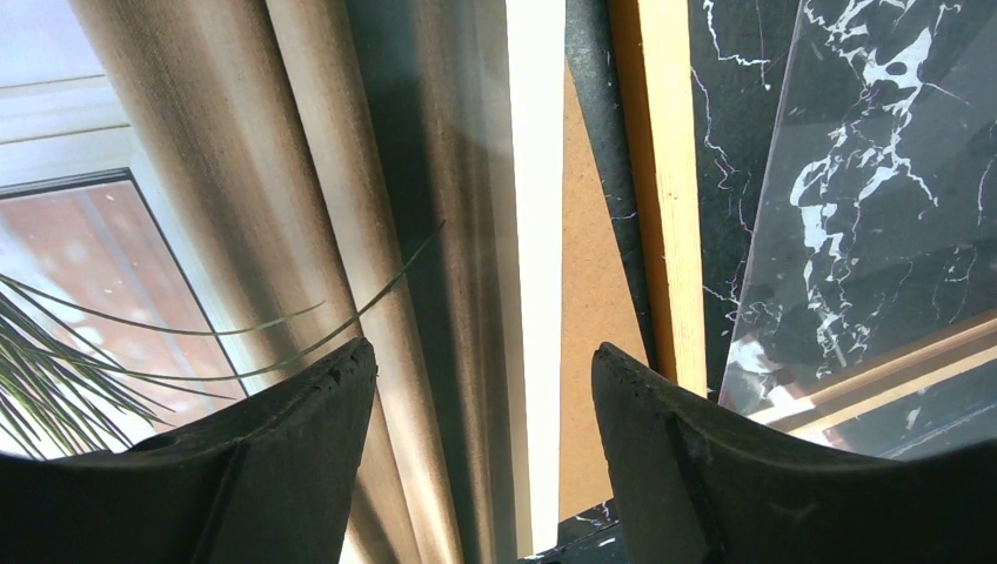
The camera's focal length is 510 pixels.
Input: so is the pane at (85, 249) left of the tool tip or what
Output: Yes
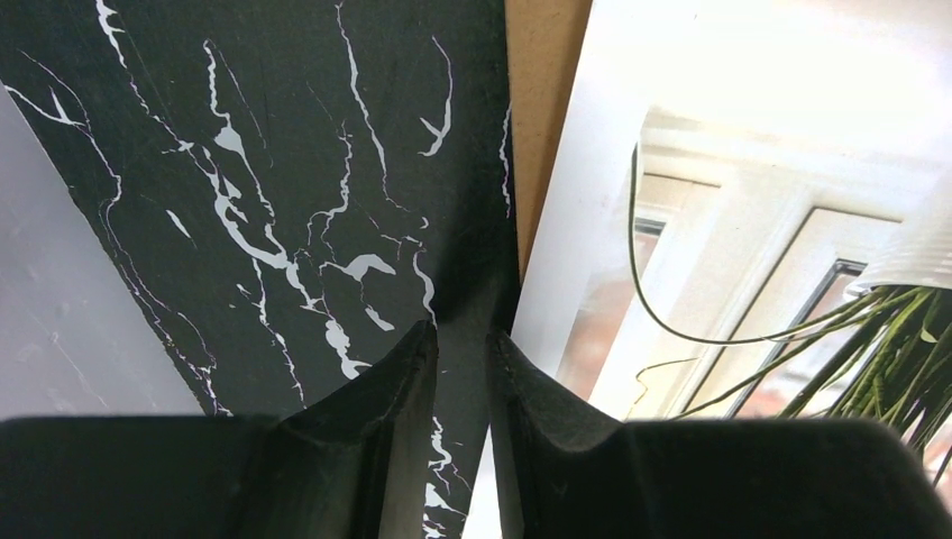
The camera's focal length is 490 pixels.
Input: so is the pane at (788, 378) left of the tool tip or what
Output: No
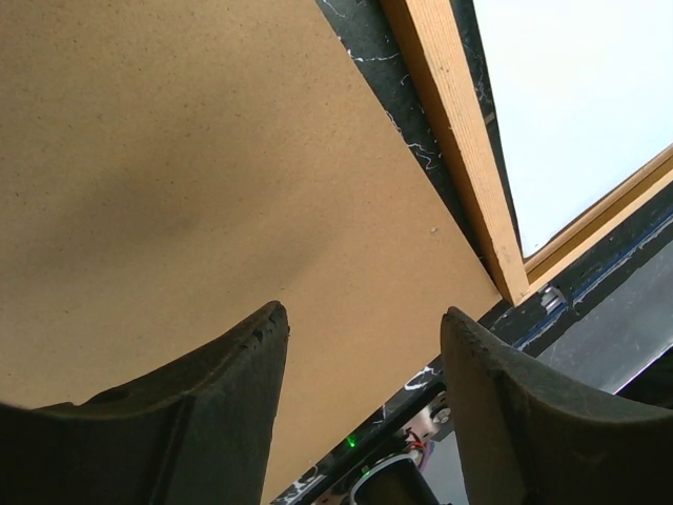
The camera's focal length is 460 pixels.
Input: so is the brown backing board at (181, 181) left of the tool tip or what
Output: Yes
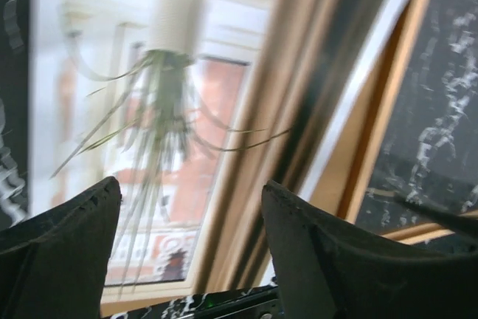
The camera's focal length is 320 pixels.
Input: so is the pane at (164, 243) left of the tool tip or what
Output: Yes
